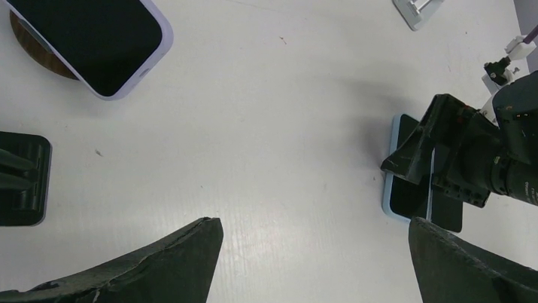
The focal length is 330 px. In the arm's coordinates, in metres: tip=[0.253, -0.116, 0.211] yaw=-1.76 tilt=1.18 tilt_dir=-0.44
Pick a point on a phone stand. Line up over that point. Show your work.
Phone stand: pixel (47, 63)
Spot straight below the gripper: (209, 242)
Gap right in the image ≈ -0.144 m
Gap up in the image ≈ 0.138 m
Image right, in the arm's axes = (cos(yaw), sin(yaw)) = (cos(-1.76), sin(-1.76)) = (-0.188, -0.982)
Image up, in the arm's axes = (-sin(yaw), cos(yaw)) = (0.982, -0.188)
Move = gap right · image right + gap up · image up = -0.144 · (-0.188, -0.982) + 0.138 · (0.982, -0.188) = (0.163, 0.115) m
New position = tip + move = (0.253, -0.116) + (0.163, 0.115) = (0.416, -0.001) m
Length of the move = √(0.163² + 0.115²) = 0.199 m
Lined up before the move (within 0.02 m)? 0.199 ≥ 0.02, so no
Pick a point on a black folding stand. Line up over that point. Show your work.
Black folding stand: pixel (20, 150)
Spot straight below the gripper: (209, 242)
Gap right in the image ≈ -0.146 m
Gap up in the image ≈ 0.061 m
Image right, in the arm's axes = (cos(yaw), sin(yaw)) = (cos(-1.76), sin(-1.76)) = (-0.188, -0.982)
Image up, in the arm's axes = (-sin(yaw), cos(yaw)) = (0.982, -0.188)
Move = gap right · image right + gap up · image up = -0.146 · (-0.188, -0.982) + 0.061 · (0.982, -0.188) = (0.087, 0.132) m
New position = tip + move = (0.253, -0.116) + (0.087, 0.132) = (0.340, 0.016) m
Length of the move = √(0.087² + 0.132²) = 0.158 m
Lined up before the move (within 0.02 m)? 0.158 ≥ 0.02, so no
